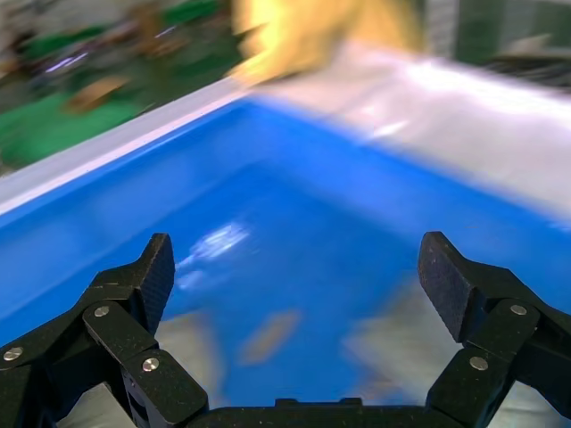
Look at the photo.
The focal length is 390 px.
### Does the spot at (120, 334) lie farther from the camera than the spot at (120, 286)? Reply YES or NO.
NO

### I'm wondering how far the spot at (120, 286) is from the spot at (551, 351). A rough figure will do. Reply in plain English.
Just about 0.12 m.

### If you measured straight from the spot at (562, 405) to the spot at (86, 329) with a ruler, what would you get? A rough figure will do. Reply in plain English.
0.13 m or so.

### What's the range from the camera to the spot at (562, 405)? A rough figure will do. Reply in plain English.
The spot at (562, 405) sits about 0.10 m away.

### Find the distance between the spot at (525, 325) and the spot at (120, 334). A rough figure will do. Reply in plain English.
approx 0.10 m

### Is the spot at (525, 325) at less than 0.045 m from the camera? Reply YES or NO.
NO

